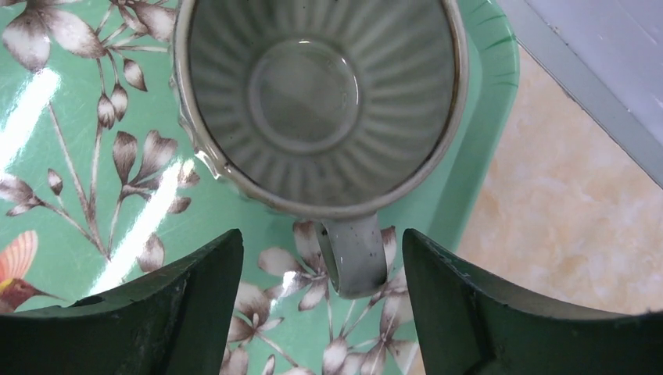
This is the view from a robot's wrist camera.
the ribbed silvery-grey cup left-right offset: Left: 0.1 cm
